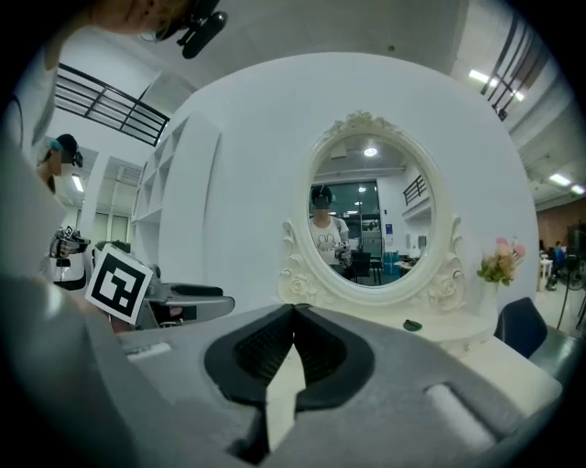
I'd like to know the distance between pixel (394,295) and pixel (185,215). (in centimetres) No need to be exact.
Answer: The distance is about 98 centimetres.
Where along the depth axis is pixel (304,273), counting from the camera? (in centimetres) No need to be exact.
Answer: I'd estimate 47 centimetres.
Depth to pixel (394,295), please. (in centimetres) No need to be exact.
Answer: It's 35 centimetres away.
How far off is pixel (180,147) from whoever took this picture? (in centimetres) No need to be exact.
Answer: About 56 centimetres from the camera.
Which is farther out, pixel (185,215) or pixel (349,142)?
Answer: It's pixel (185,215).
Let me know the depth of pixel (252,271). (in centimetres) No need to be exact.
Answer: It's 59 centimetres away.
